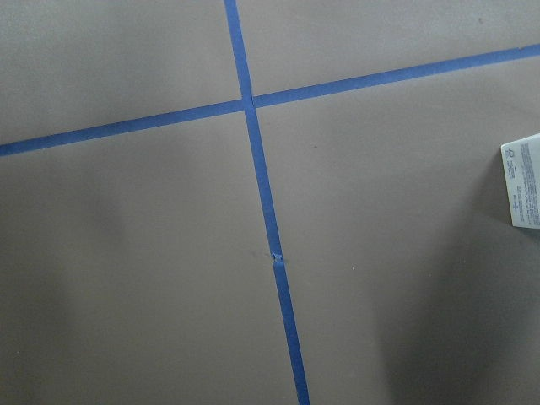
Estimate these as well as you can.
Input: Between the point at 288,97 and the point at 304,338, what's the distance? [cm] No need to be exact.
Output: 21 cm
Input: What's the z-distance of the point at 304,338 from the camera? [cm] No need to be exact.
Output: 33 cm
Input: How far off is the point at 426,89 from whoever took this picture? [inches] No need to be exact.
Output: 13 in
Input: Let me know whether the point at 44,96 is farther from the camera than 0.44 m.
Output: nope
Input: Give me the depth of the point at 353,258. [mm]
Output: 333 mm
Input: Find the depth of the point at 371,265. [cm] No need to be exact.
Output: 33 cm
